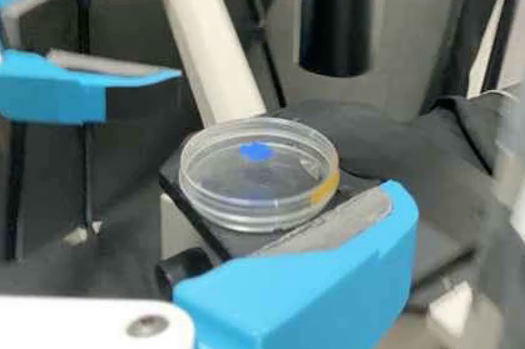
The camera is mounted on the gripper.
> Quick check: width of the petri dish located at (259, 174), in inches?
3.5
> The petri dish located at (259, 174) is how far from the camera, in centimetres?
30.5
